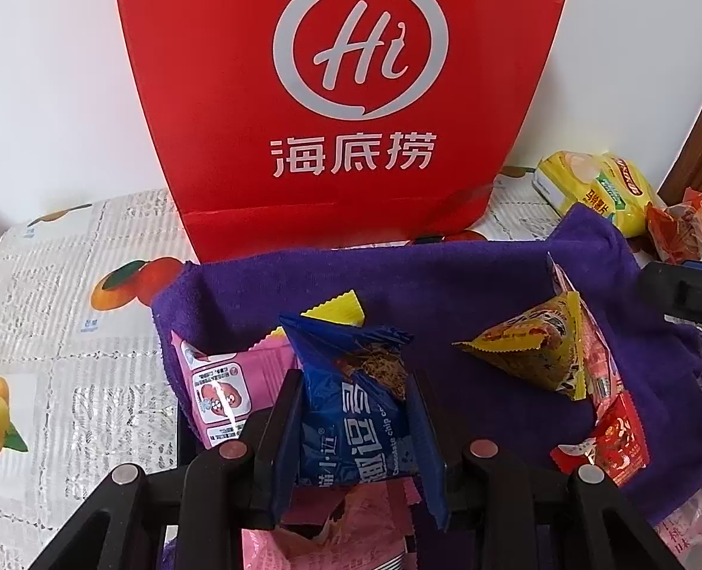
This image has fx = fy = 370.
[request] how far away is point (x=170, y=227) from the camera in this shot
Give it in centimetres. Roughly is fine. Leave out the unit.
[reply] 28
[request] how far the blue packet located at (x=355, y=409) from point (x=345, y=89)
Give it in centimetres. Roughly is fine. Leave out the unit.
[reply] 15
[request] Which sits in front relative to the camera, point (x=637, y=197) or the blue packet located at (x=355, y=409)?
[reply] blue packet located at (x=355, y=409)
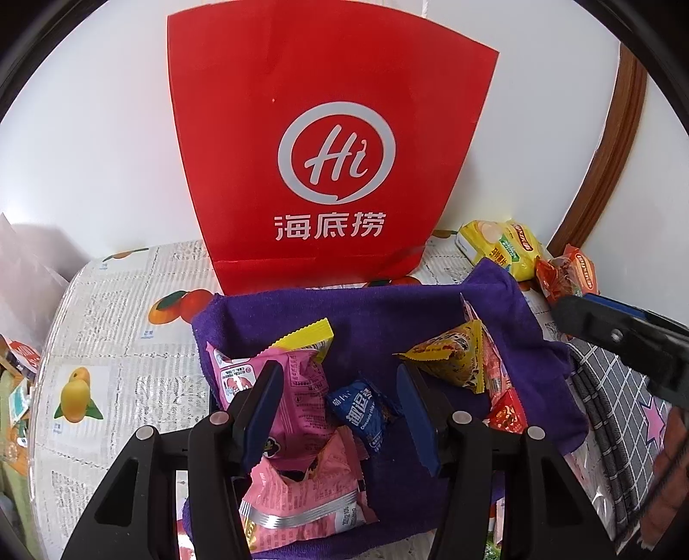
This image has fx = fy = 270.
[request] how far away is the red paper bag located at (x=332, y=142) from the camera in this shot
Give it in centimetres. Roughly is fine. Leave out the unit.
[reply] 16
[request] how far point (x=496, y=257) from the fruit-print tabletop located at (x=121, y=328)
Give it in centimetres. Roughly is fine. Leave out the unit.
[reply] 47
[request] Which sits in front relative to the camera, the fruit-print tabletop located at (x=121, y=328) or the small blue packet located at (x=362, y=414)?
[reply] small blue packet
